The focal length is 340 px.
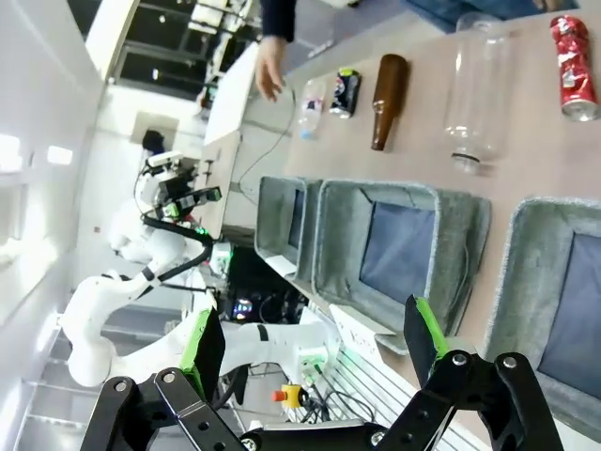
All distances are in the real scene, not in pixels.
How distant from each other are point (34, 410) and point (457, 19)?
427.8 cm

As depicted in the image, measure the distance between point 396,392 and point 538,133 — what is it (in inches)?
23.39

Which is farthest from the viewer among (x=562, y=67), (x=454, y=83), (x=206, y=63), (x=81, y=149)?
(x=206, y=63)

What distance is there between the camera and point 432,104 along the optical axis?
537 mm

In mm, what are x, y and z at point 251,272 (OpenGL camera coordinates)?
(-322, -261, -2207)

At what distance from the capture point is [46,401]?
2.63 metres

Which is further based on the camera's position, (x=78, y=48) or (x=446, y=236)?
(x=78, y=48)

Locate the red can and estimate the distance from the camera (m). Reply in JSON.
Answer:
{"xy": [573, 69], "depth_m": 0.264}

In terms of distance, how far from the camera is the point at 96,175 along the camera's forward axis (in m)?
4.40

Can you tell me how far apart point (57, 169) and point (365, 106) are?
409.7 centimetres

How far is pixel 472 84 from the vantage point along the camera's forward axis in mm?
456

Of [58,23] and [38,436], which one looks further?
[58,23]

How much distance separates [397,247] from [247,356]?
0.53 meters

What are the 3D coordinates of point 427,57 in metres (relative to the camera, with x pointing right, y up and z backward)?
(0.238, 0.326, -0.552)

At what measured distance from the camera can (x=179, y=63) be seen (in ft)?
15.08

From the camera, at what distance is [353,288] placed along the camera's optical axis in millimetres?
658

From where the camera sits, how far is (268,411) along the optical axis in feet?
8.65

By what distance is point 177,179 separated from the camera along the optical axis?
748 mm
